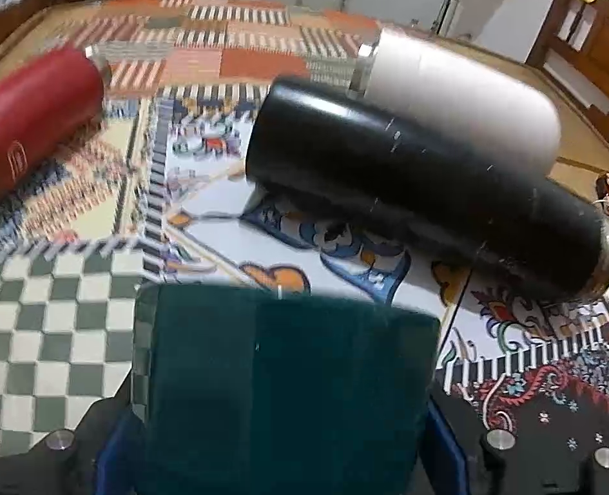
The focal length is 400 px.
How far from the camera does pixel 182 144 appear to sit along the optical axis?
0.774 ft

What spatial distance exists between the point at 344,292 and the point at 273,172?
0.210 feet

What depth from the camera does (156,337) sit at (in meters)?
0.07

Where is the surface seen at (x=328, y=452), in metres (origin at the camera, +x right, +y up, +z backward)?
(0.005, -0.041, -0.072)

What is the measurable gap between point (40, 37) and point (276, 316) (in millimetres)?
1118

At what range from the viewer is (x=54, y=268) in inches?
6.20

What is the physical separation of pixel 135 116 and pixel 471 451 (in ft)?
0.90

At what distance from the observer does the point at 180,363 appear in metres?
0.07

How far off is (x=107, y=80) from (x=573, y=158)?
3.387ft

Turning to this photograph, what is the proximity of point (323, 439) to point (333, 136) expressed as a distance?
13.0cm

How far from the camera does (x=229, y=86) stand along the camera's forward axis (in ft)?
2.17

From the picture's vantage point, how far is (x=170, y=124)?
0.818 feet

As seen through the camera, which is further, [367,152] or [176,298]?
[367,152]

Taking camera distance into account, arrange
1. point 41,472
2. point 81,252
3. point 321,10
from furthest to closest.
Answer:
point 321,10 > point 81,252 > point 41,472

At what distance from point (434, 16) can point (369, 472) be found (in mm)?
2478

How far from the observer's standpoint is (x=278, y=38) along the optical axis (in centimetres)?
88.2

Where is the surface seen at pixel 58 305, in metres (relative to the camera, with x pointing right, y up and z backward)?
(-0.105, -0.025, -0.146)

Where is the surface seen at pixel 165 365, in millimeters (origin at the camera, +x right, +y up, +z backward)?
(-27, -23, -70)

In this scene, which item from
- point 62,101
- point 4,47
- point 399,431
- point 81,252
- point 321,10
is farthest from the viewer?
point 321,10

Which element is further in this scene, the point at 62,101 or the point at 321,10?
the point at 321,10

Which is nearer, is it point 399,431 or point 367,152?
point 399,431

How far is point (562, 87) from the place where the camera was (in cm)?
127.7

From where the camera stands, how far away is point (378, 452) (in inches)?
2.97
